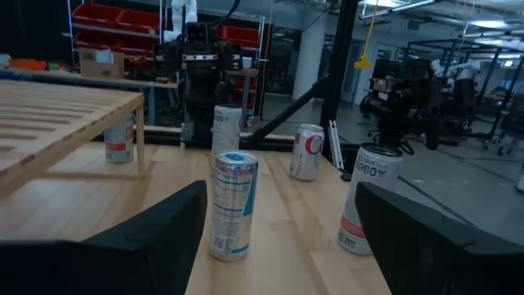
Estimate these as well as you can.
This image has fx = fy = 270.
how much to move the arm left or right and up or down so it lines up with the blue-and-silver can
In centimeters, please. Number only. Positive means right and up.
(-4.7, -11.4)
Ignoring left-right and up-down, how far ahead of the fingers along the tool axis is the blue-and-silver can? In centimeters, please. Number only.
17.9
